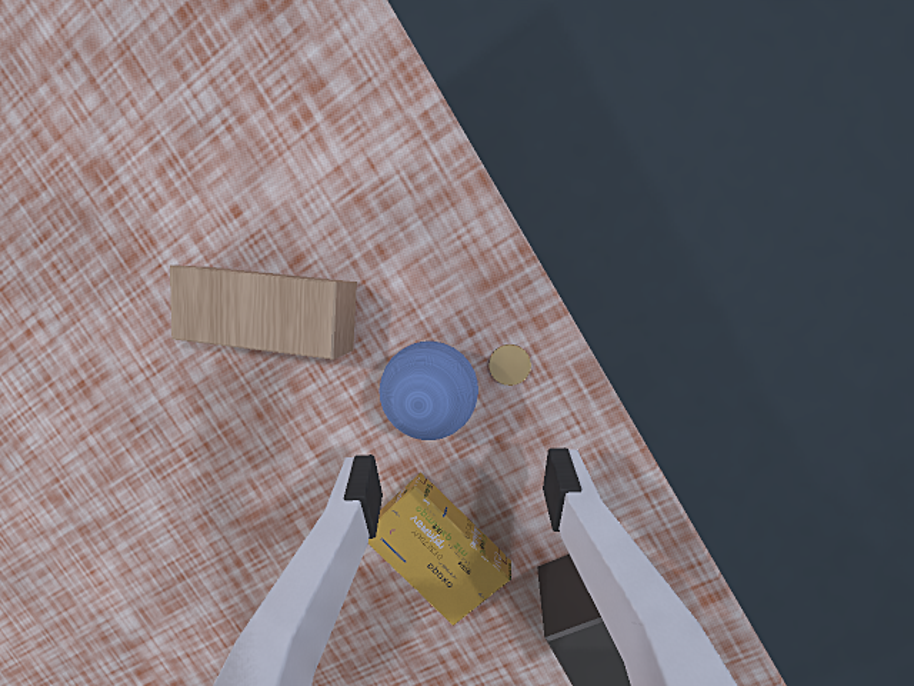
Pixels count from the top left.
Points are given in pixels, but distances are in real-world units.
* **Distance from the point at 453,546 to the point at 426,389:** 8.4 cm
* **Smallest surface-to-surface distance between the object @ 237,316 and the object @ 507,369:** 6.3 cm
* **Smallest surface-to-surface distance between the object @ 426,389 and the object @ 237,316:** 2.1 cm
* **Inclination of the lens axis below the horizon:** 78°
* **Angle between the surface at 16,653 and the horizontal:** 0°
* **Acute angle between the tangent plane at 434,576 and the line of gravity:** 90°
